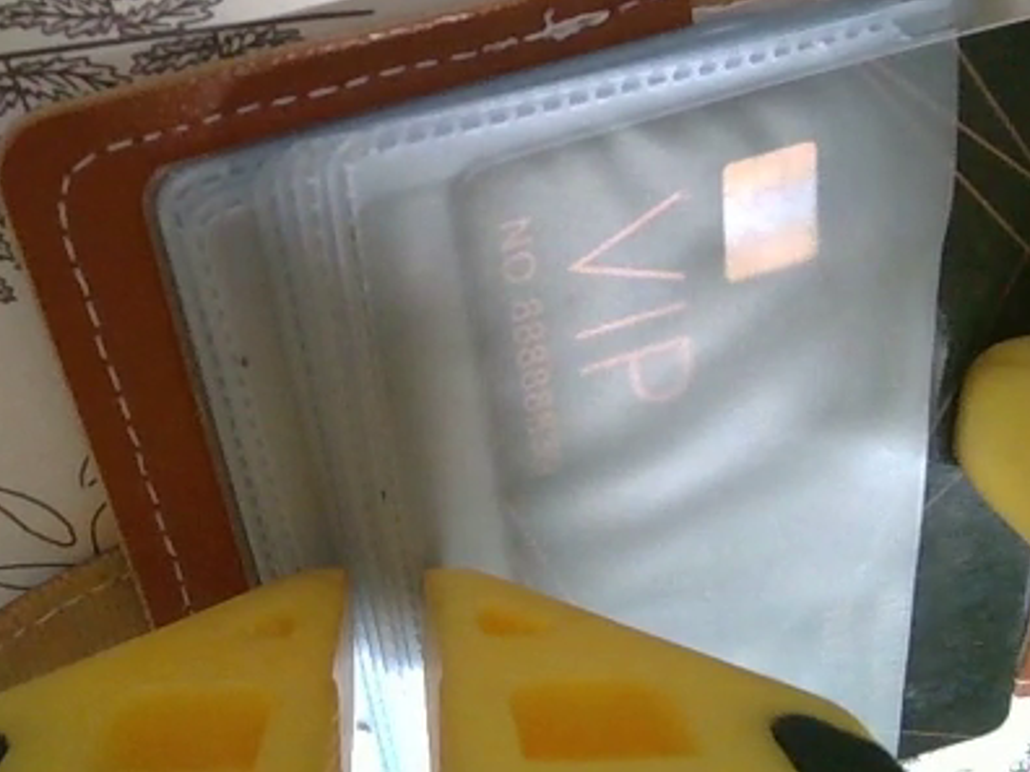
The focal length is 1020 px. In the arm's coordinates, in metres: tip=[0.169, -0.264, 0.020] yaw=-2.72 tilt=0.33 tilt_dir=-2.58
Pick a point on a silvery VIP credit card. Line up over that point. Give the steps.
Silvery VIP credit card: at (672, 349)
Going straight down, the gripper lands at: (387, 613)
Error right in the picture ≈ 0.026 m
Error up in the picture ≈ 0.023 m
Picture right, in the arm's axes = (cos(yaw), sin(yaw)) = (cos(-2.72), sin(-2.72)) = (-0.912, -0.409)
Picture up, in the arm's axes = (-sin(yaw), cos(yaw)) = (0.409, -0.912)
Move = error right · picture right + error up · picture up = 0.026 · (-0.912, -0.409) + 0.023 · (0.409, -0.912) = (-0.014, -0.032) m
Goal = tip + move = (0.169, -0.264) + (-0.014, -0.032) = (0.155, -0.296) m
Distance to move = √((-0.014)² + (-0.032)²) = 0.035 m
Lined up to begin with (within 0.02 m)? 0.035 ≥ 0.02, so no
